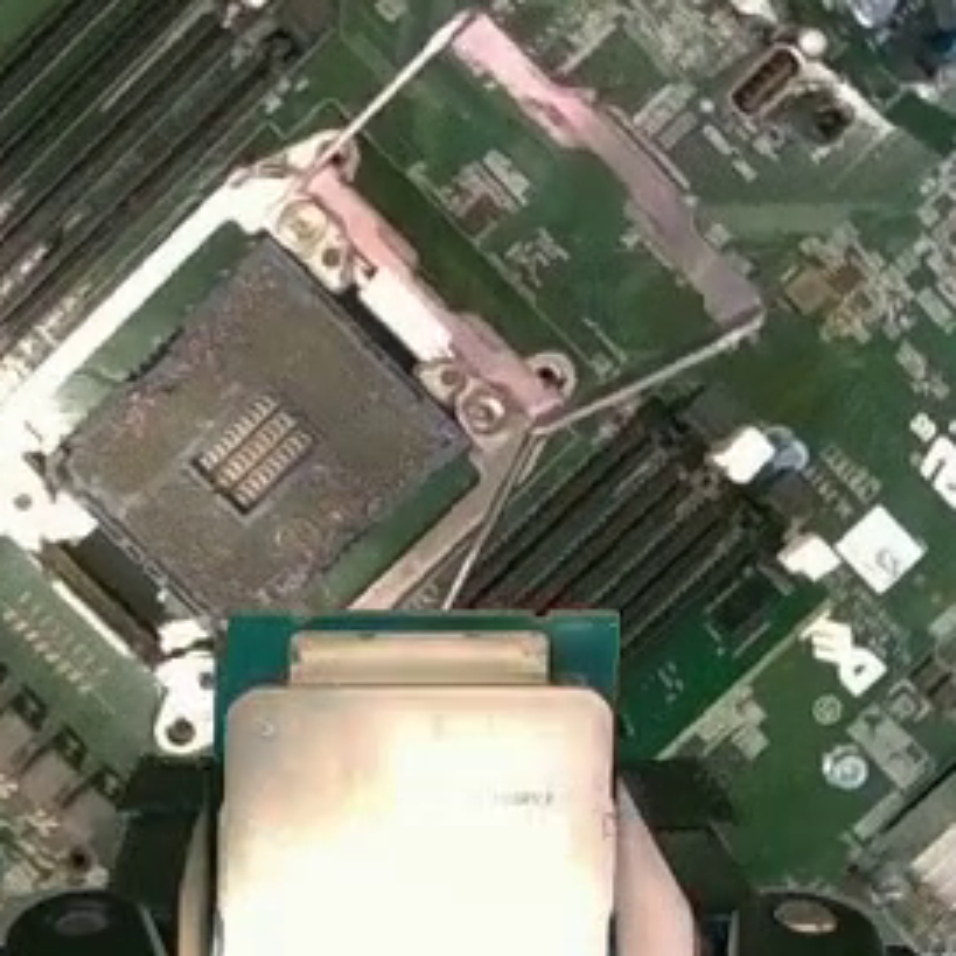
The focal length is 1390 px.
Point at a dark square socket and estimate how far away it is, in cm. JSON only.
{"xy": [243, 435], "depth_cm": 25.0}
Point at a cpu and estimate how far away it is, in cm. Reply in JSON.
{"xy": [414, 870], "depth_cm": 14.6}
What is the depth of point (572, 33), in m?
0.249
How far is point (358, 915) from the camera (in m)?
0.146
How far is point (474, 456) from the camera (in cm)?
25.2
